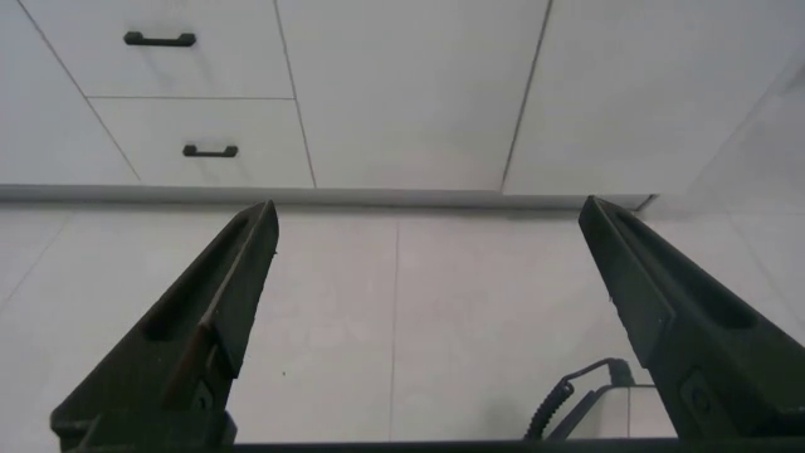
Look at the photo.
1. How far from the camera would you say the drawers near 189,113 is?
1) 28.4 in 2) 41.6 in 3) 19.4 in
1)
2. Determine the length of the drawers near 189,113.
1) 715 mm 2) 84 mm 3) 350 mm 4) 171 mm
3)
